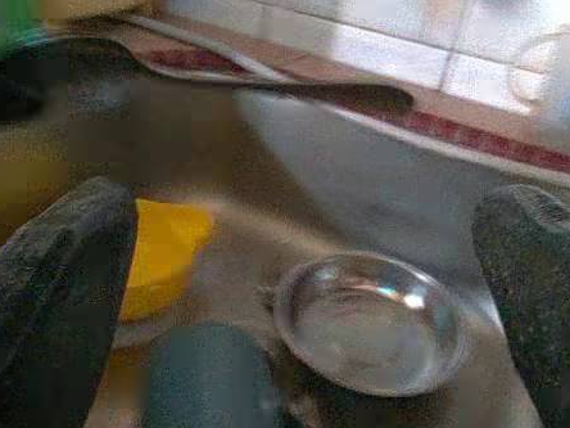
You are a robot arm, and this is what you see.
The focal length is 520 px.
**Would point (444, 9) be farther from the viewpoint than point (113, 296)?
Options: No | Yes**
Yes

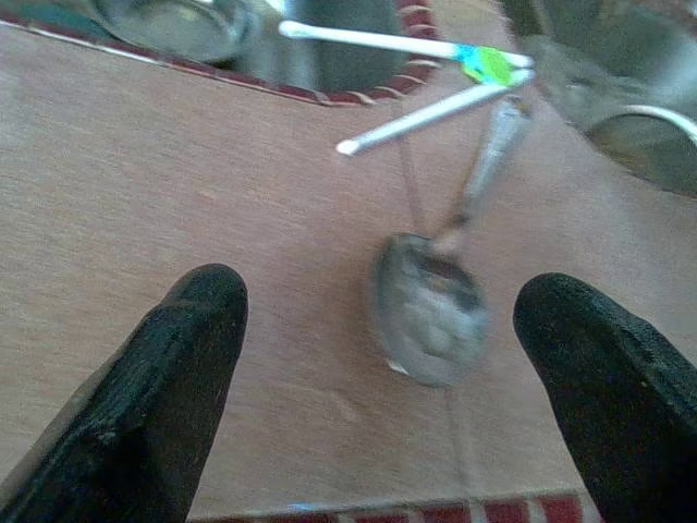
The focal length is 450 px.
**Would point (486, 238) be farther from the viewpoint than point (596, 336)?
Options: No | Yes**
Yes

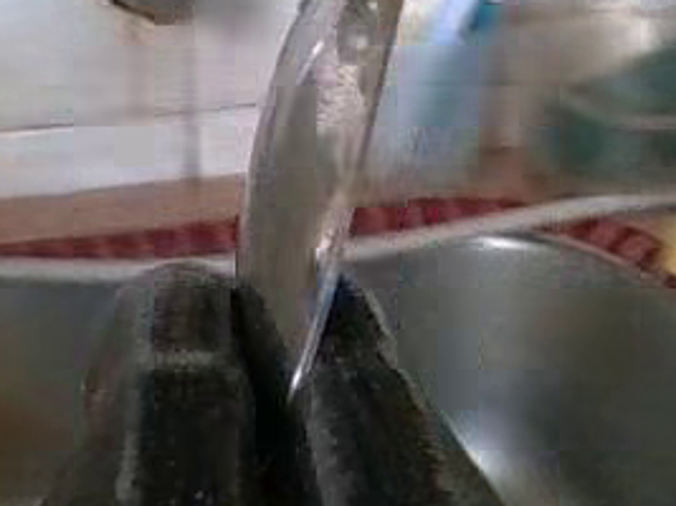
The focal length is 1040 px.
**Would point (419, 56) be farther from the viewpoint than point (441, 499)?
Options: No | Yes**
Yes

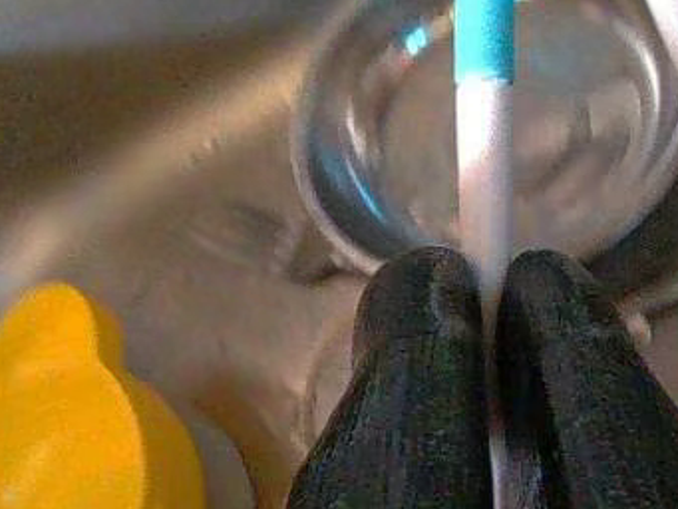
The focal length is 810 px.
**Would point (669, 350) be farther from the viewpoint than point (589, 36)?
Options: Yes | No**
No

